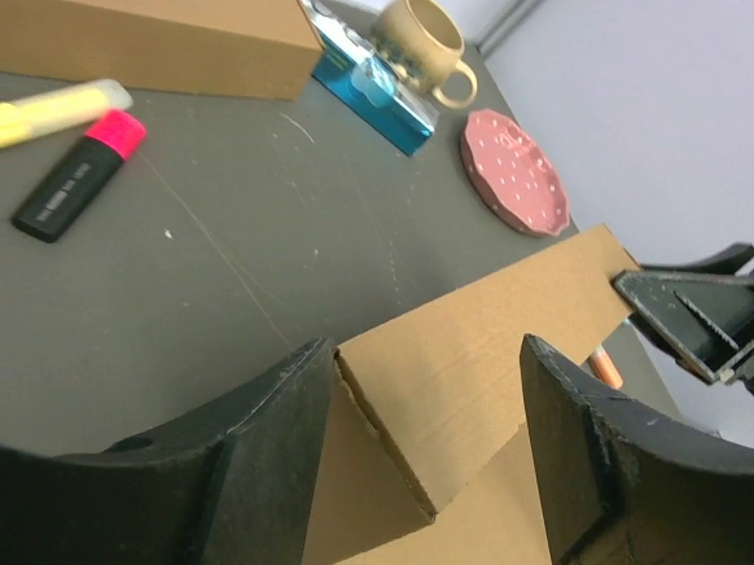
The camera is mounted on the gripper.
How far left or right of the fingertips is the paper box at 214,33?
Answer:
My estimate is 15 cm to the left.
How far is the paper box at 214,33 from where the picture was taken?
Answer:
About 37 cm.
